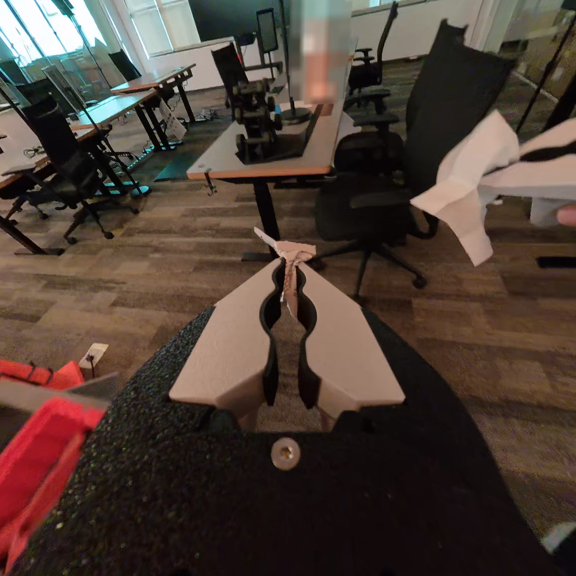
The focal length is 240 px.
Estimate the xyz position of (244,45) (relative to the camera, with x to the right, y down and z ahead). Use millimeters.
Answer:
(-738, -4135, 4115)

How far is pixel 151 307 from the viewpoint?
165.8cm

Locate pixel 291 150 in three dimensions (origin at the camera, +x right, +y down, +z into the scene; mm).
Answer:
(16, -696, 1220)

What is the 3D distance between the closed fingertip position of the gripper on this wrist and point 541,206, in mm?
187

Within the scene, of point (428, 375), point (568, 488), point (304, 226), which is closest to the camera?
point (428, 375)

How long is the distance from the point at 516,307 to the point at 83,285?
9.537 ft

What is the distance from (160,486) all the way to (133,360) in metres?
1.67

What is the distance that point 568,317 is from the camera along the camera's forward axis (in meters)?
1.20

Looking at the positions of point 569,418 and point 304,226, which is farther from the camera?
point 304,226

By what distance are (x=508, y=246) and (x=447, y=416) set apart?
6.627 feet

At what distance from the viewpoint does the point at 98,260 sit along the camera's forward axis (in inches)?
83.09

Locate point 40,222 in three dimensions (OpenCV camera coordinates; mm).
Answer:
(-2816, -747, 2754)

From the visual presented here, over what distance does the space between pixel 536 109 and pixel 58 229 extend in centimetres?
547.7

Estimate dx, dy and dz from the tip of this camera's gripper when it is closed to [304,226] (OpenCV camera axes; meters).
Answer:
(0.134, -0.491, 1.828)

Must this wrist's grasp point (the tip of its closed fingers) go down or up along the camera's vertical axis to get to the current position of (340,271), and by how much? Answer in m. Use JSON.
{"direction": "up", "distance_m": 0.099}

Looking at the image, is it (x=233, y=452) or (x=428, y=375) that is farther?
(x=428, y=375)

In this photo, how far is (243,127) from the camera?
5.283ft

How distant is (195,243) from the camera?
2.06 meters

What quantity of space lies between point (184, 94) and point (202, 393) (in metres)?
5.37

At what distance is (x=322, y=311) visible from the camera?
3.74 inches

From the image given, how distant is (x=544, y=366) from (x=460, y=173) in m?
1.44

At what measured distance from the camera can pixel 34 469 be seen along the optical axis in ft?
1.15

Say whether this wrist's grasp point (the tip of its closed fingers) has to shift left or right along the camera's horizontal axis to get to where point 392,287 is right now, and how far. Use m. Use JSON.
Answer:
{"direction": "right", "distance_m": 0.634}

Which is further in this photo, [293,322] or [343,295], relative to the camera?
[293,322]

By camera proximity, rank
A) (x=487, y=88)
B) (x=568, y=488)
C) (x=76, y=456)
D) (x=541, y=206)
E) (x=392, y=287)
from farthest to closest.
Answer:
1. (x=392, y=287)
2. (x=568, y=488)
3. (x=487, y=88)
4. (x=76, y=456)
5. (x=541, y=206)

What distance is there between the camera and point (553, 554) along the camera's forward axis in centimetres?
23.9

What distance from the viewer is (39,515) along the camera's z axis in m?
0.32
